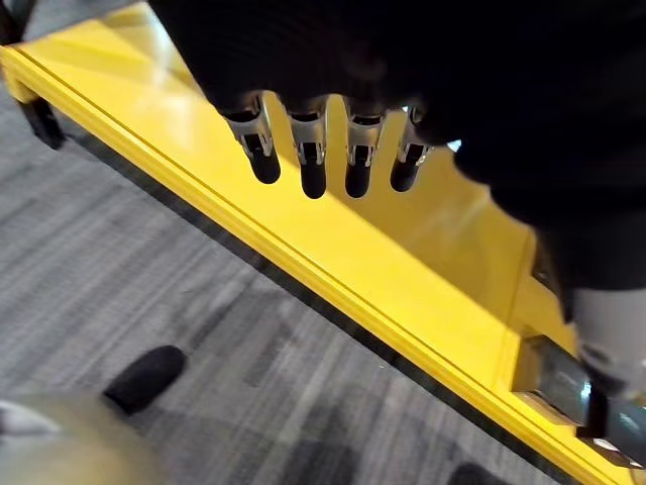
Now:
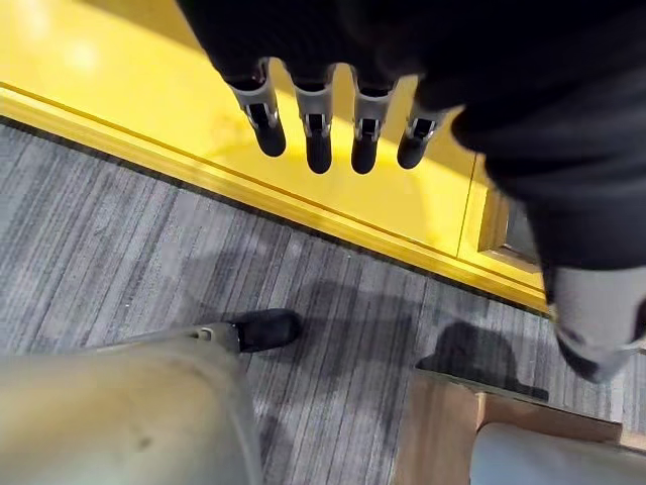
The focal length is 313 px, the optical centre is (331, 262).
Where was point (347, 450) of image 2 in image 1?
out of view
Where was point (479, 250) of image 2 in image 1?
[512, 390]
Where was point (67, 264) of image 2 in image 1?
[142, 310]
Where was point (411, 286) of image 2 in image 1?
[432, 411]
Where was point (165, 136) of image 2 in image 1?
[283, 239]
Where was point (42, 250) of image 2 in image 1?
[127, 292]
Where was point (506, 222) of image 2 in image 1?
[537, 375]
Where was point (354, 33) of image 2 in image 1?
on the gripper
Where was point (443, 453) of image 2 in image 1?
out of view
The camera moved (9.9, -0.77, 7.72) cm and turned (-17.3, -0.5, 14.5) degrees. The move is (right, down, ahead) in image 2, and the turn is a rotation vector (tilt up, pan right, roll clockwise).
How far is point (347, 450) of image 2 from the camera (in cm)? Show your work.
In image 1: out of view, so can't triangulate
Depth by eye ~ 54.2 cm
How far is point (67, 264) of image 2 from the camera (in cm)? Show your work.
In image 1: (142, 310)
Lens distortion: small
Without the rotation = (142, 310) rotated by (17.3, 0.5, -14.5) degrees = (156, 260)
Shift in x = 156 - 67 = 89 px
Pixels from centre = 156 - 331 = -175 px
Depth = (focal length * move right - pixels from centre * move ahead) / shift = (313 * 9.9 - (-175) * 7.72) / 89 = (3098.7 - (-1351)) / 89 = 4449.7 / 89 = 50.0 cm
